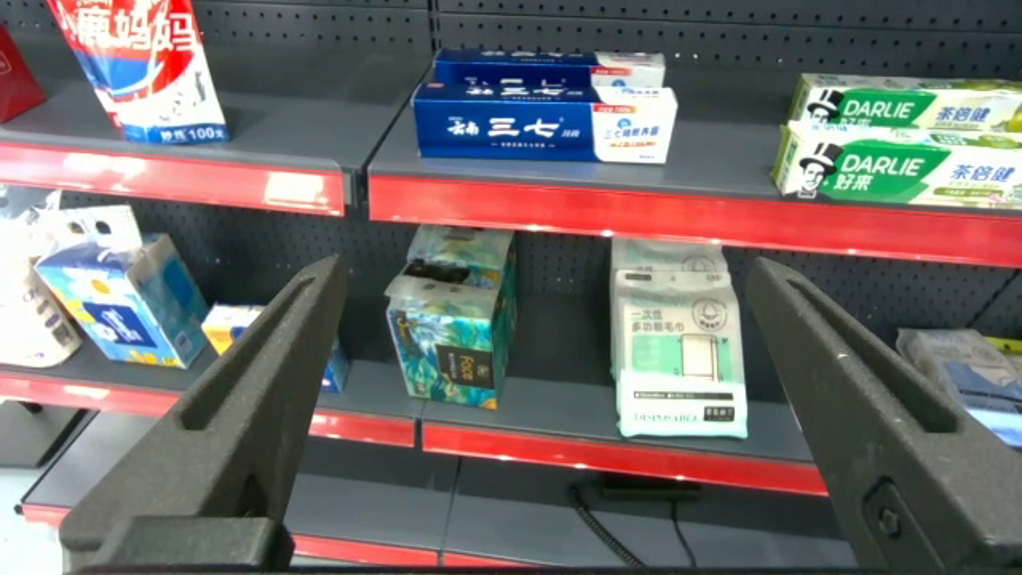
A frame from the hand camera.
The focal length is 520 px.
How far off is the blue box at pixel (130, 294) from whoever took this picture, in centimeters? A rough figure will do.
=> approx. 69 cm
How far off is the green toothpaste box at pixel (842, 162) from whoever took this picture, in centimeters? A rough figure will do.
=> approx. 42 cm
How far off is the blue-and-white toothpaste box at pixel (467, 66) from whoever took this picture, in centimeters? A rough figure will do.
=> approx. 52 cm
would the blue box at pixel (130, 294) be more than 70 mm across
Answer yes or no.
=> yes
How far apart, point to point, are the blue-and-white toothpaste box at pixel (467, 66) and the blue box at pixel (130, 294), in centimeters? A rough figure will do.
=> approx. 55 cm
